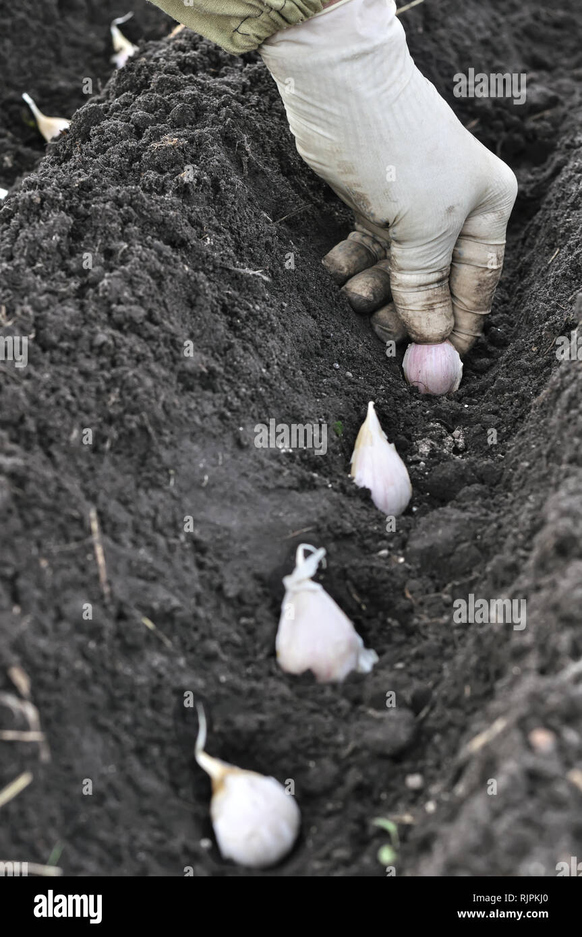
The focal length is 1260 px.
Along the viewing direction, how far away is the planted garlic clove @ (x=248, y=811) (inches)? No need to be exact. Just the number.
13

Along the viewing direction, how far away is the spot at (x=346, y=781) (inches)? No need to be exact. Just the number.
14

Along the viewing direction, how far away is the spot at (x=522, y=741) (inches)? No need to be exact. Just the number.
12

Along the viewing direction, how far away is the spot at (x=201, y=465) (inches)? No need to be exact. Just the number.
15

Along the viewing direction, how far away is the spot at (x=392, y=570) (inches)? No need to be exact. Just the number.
15

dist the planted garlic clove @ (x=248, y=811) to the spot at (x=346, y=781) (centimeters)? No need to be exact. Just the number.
3

